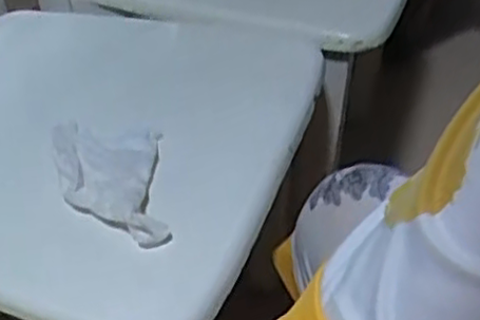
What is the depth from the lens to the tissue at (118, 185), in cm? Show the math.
Edges: (143, 128), (143, 248)
Actual span across the line of sight ≈ 10.8 cm
Span in pixels = 248 - 128 = 120 px
Focal length ≈ 740 px
Distance from the camera = focal length × actual span / span in pixels = 740 × 10.8 / 120 = 66.6 cm
